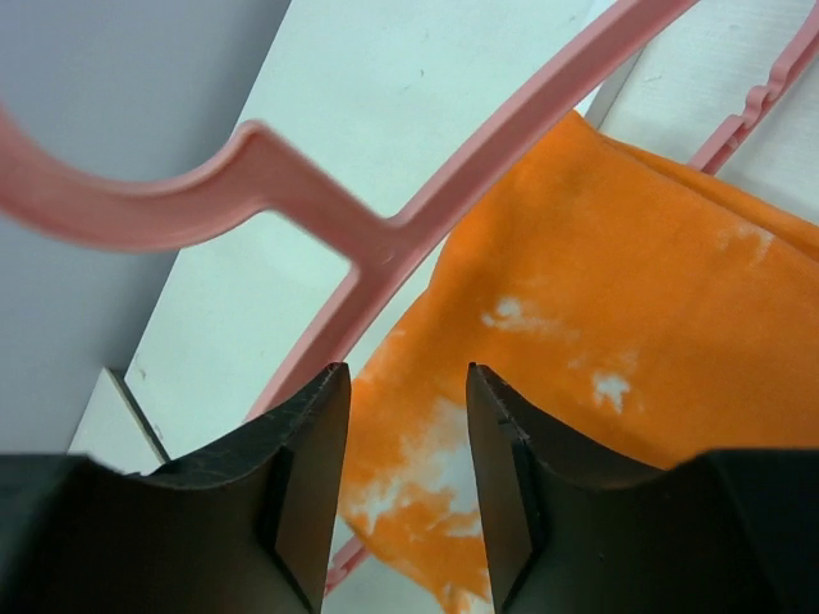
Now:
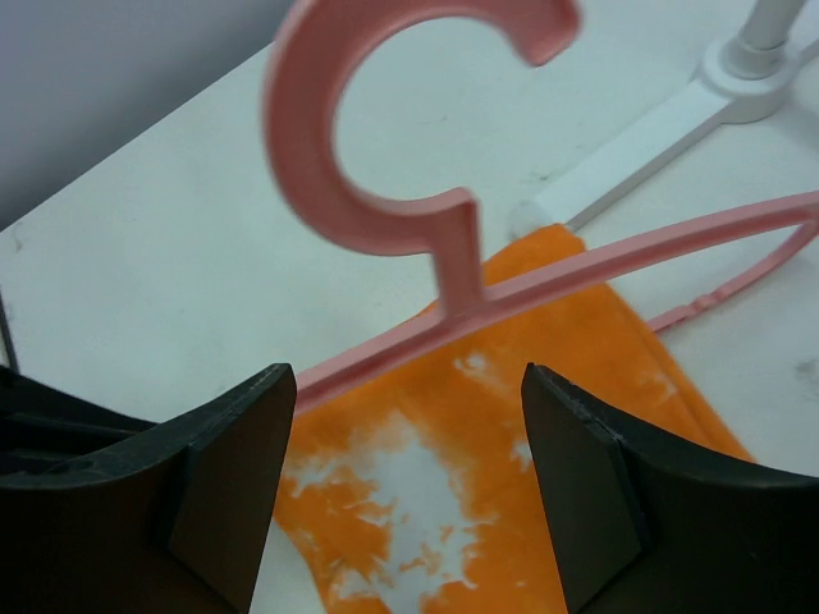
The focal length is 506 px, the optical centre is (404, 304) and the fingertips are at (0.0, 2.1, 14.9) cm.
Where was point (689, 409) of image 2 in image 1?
[804, 251]
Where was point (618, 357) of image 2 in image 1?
[678, 227]
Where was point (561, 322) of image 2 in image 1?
[590, 219]
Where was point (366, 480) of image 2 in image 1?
[439, 490]
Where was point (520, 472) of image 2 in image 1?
[613, 414]
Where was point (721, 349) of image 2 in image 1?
out of view
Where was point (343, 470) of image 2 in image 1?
[409, 487]
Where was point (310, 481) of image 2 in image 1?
[379, 511]
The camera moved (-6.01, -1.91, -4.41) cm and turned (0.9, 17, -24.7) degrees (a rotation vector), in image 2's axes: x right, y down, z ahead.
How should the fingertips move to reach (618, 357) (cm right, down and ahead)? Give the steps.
Same point in image 1: (678, 227)
Lens distortion: small
Without the rotation = (678, 227) rotated by (-0.9, -17, 24.7) degrees = (515, 321)
Disparity in x = 515 - 618 = -103 px
Pixels from centre = 515 - 404 = 111 px
Depth = (focal length * move right - pixels from centre * move ahead) / disparity = (506 * (-6.01) - 111 * (-4.41)) / (-103) = (-3041.06 - (-489.51)) / (-103) = -2551.55 / (-103) = 24.8 cm
Right of the camera = (x - centre x) * depth / focal length = (618 - 404) * 24.8 / 506 = 10.5 cm
Down from the camera = (y - centre y) * depth / focal length = (357 - 304) * 24.8 / 506 = 2.6 cm
Offset = (right, down, depth) - fingertips = (10.5, 2.6, 24.8) - (0.0, 2.1, 14.9) = (10.5, 0.5, 9.9) cm
Between the fingers? no
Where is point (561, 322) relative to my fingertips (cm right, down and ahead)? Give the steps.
Same point in image 1: (590, 219)
Lens distortion: small
Without the rotation = (590, 219) rotated by (-0.9, -17, 24.7) degrees = (451, 281)
Disparity in x = 451 - 561 = -110 px
Pixels from centre = 451 - 404 = 47 px
Depth = (focal length * move right - pixels from centre * move ahead) / disparity = (506 * (-6.01) - 47 * (-4.41)) / (-110) = (-3041.06 - (-207.27)) / (-110) = -2833.79 / (-110) = 25.8 cm
Right of the camera = (x - centre x) * depth / focal length = (561 - 404) * 25.8 / 506 = 8.0 cm
Down from the camera = (y - centre y) * depth / focal length = (322 - 304) * 25.8 / 506 = 0.9 cm
Offset = (right, down, depth) - fingertips = (8.0, 0.9, 25.8) - (0.0, 2.1, 14.9) = (8.0, -1.2, 10.9) cm
Between the fingers? no
